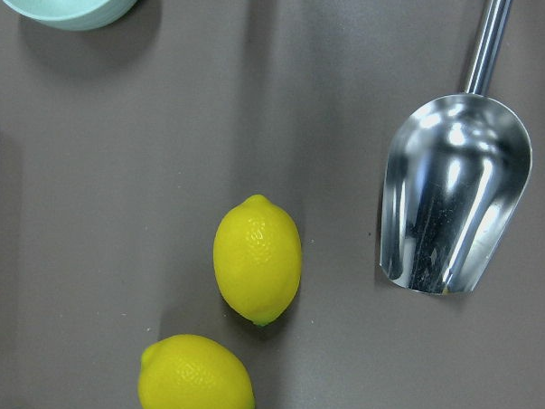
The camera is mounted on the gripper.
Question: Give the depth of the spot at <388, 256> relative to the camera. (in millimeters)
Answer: 321 mm

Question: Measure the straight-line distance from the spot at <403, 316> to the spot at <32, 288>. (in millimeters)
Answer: 311 mm

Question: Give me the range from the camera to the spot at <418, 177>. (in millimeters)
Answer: 310 mm

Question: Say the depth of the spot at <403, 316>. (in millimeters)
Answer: 327 mm

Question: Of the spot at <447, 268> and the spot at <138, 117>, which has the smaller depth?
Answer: The spot at <447, 268>

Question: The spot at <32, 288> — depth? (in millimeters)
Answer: 359 mm

